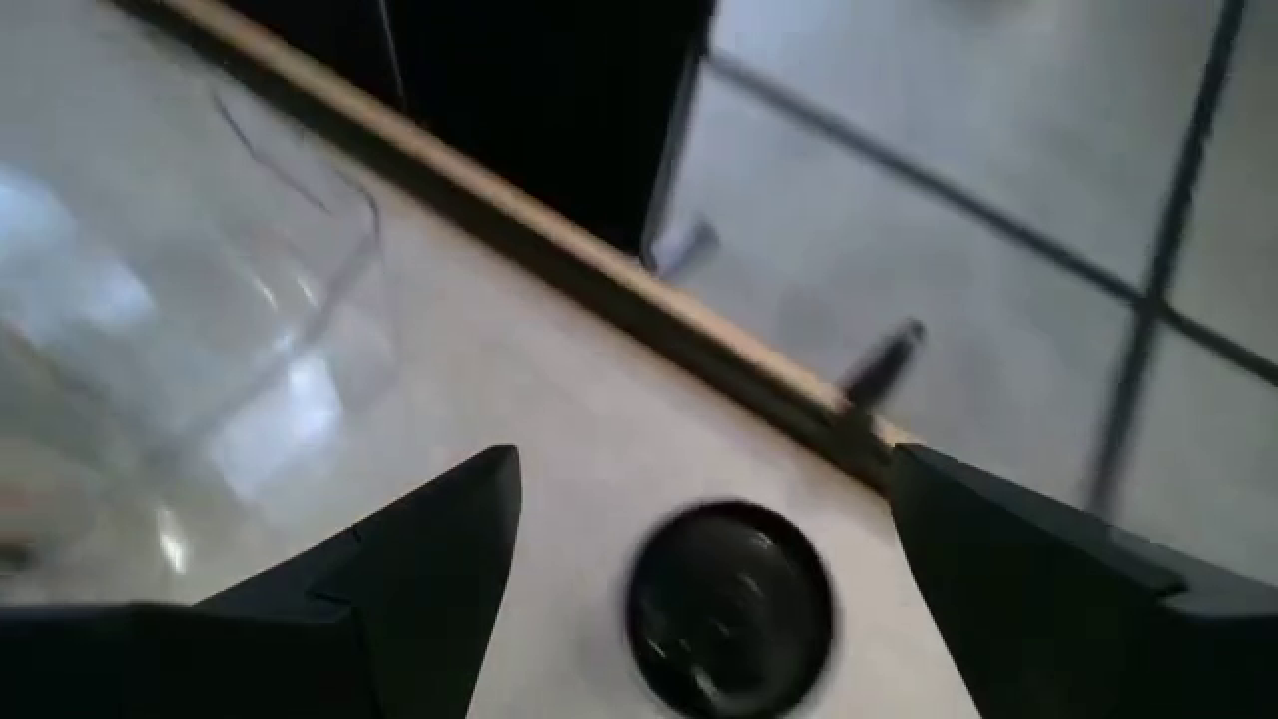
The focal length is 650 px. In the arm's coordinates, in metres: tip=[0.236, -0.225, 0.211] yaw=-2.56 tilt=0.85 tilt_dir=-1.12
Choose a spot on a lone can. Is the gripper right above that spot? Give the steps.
Lone can: at (731, 606)
Spot straight below the gripper: (650, 553)
Offset right in the image ≈ 0.021 m
Offset up in the image ≈ -0.014 m
Image right, in the arm's axes = (cos(yaw), sin(yaw)) = (cos(-2.56), sin(-2.56)) = (-0.836, -0.549)
Image up, in the arm's axes = (-sin(yaw), cos(yaw)) = (0.549, -0.836)
Move = offset right · image right + offset up · image up = 0.021 · (-0.836, -0.549) + (-0.014) · (0.549, -0.836) = (-0.025, 0.000) m
New position = tip + move = (0.236, -0.225) + (-0.025, 0.000) = (0.211, -0.225) m
Length of the move = √((-0.025)² + 0.000²) = 0.025 m
Lined up (within 0.02 m)? 0.025 ≥ 0.02, so no
